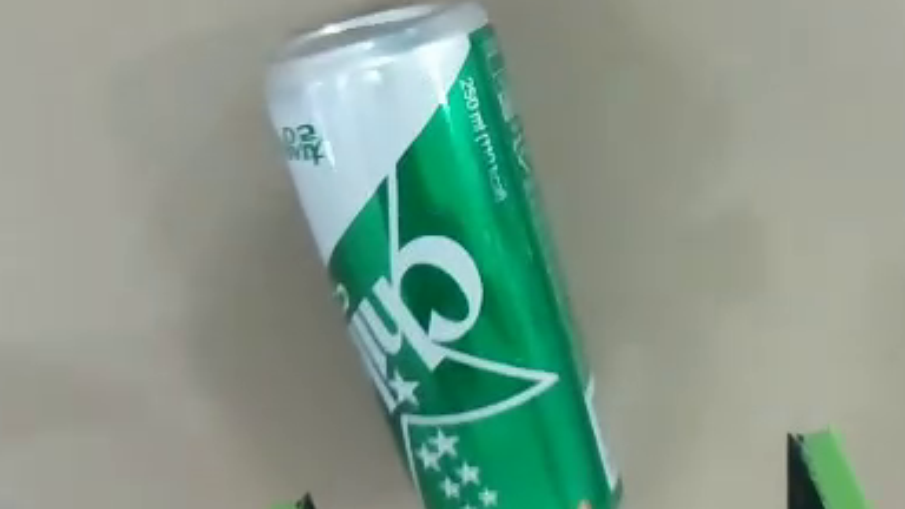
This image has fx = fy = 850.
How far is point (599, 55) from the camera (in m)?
0.219
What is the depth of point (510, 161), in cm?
18.2
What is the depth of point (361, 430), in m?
0.236
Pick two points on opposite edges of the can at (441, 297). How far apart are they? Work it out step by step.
True size ≈ 4.8 cm
Endpoints: (347, 323), (556, 266)
Size in pixels = sqrt((556 - 347)^2 + (323 - 266)^2) = 217 px
